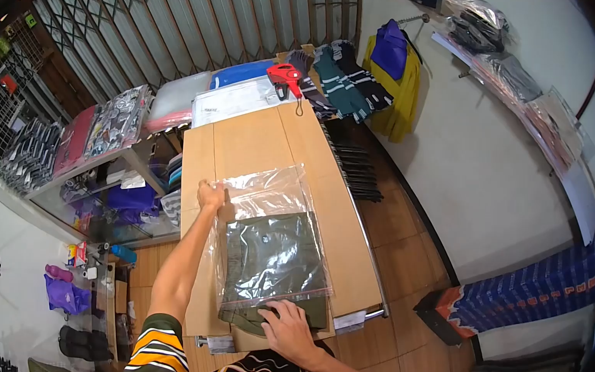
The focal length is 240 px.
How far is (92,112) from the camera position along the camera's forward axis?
806mm

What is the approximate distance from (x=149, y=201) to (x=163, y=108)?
0.61 metres

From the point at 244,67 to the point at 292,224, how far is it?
101.3 cm

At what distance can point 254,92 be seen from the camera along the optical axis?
3.089 feet

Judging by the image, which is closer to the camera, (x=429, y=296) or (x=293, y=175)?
(x=293, y=175)

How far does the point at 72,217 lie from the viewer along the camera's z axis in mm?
1200

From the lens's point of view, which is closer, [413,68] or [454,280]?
[413,68]

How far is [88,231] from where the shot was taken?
50.44 inches

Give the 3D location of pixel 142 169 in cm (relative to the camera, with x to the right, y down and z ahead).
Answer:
(-69.0, -8.0, 90.2)

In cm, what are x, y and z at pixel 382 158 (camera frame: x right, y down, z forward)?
(68.8, -21.7, 182.0)

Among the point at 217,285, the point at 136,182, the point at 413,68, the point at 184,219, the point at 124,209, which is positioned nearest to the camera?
the point at 217,285

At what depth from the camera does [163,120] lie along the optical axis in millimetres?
973

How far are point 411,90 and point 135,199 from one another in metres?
1.81

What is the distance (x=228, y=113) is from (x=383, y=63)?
38.77 inches

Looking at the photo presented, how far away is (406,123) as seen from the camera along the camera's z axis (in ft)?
4.46

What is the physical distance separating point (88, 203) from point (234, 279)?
68.44 inches

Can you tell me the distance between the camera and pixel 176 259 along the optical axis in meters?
0.39

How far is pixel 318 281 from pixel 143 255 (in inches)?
66.28

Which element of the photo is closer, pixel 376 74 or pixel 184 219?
pixel 184 219

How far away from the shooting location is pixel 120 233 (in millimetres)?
1494

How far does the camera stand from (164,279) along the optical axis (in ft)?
1.12

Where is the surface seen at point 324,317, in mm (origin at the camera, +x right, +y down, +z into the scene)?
(70, 300, 485)

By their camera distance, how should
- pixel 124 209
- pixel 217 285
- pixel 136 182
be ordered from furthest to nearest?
pixel 124 209 > pixel 136 182 > pixel 217 285
